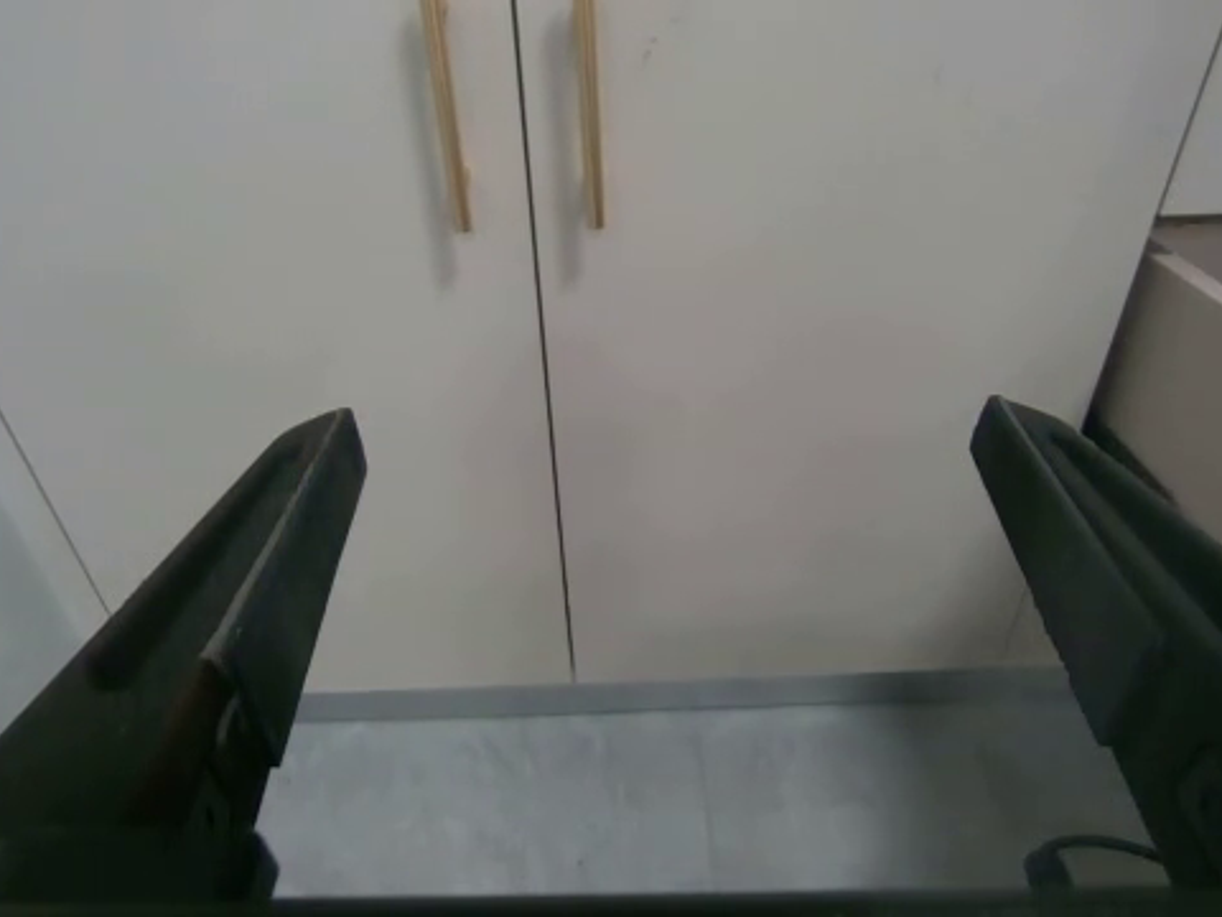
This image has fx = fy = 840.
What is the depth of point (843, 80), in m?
0.479
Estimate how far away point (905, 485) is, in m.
0.656
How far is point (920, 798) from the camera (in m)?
0.794
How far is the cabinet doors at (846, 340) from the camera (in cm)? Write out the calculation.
Physical size ~ 39.3 cm
Opposite edges: (551, 340), (1108, 340)
Size in the image = 1108 - 551 = 557 px
Distance = focal length * physical size / size in the image = 840 * 39.3 / 557 = 59.3 cm
